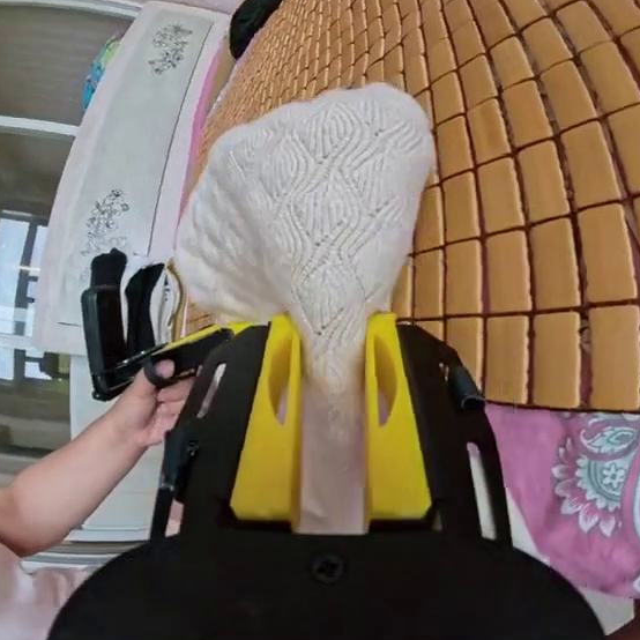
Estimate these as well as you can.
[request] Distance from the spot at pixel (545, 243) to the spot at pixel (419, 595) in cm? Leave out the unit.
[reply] 15.1
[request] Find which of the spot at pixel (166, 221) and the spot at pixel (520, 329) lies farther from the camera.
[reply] spot at pixel (166, 221)
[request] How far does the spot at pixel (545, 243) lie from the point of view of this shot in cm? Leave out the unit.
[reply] 12.9
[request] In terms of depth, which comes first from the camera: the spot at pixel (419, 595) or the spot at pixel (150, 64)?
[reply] spot at pixel (419, 595)
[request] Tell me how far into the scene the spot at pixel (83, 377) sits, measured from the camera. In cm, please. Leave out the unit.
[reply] 123.7
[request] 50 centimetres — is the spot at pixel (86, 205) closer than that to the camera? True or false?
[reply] false
